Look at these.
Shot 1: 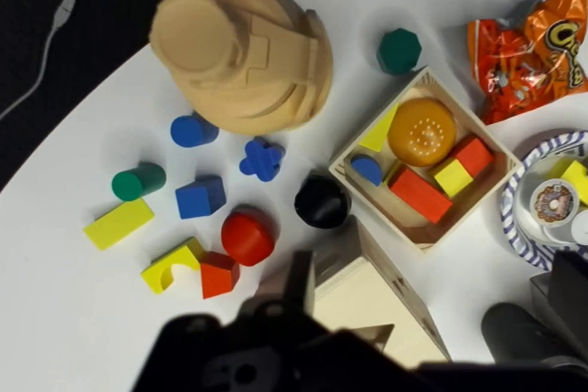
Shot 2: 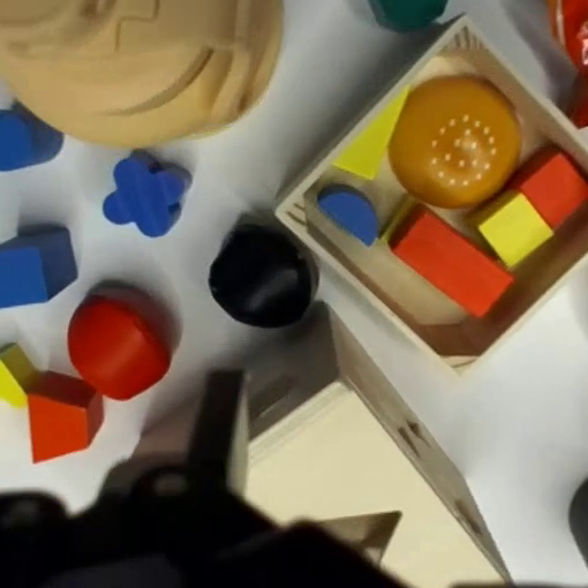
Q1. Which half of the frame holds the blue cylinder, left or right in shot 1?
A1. left

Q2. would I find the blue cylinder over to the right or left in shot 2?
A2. left

